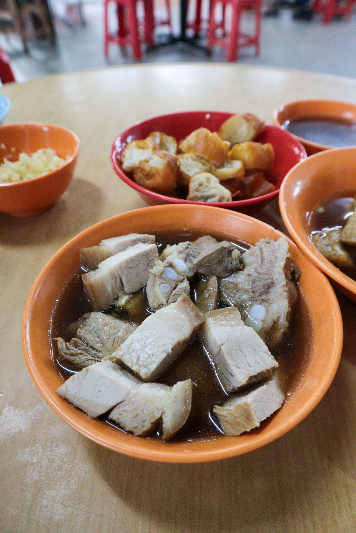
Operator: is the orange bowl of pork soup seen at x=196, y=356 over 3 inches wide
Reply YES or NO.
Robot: YES.
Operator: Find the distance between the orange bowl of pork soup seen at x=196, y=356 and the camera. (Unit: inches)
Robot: 8.8 inches.
